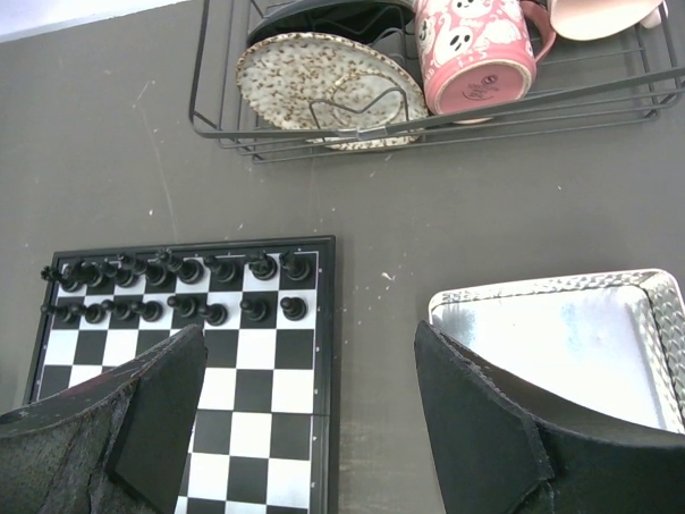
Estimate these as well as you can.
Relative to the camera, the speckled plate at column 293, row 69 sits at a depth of 372 millimetres.
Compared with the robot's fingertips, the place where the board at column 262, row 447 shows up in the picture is lower.
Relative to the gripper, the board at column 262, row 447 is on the left.
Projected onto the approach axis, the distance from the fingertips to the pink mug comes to 246 millimetres.
